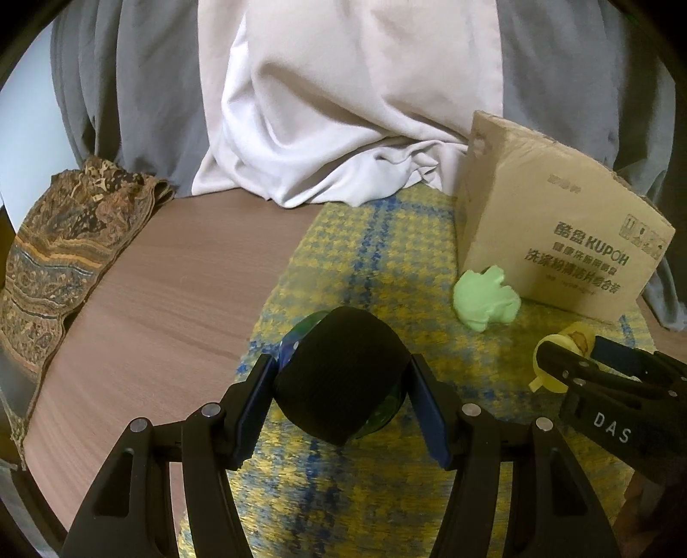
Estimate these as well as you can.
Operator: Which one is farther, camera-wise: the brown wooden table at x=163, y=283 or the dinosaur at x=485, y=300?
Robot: Looks like the brown wooden table.
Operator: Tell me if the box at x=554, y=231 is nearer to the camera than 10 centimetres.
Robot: no
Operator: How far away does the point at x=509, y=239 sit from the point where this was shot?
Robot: 18.5 centimetres.
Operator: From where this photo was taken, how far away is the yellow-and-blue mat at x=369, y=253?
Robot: The camera is 27.1 centimetres from the yellow-and-blue mat at x=369, y=253.
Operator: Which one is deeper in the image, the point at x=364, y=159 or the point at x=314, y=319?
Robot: Probably the point at x=364, y=159.
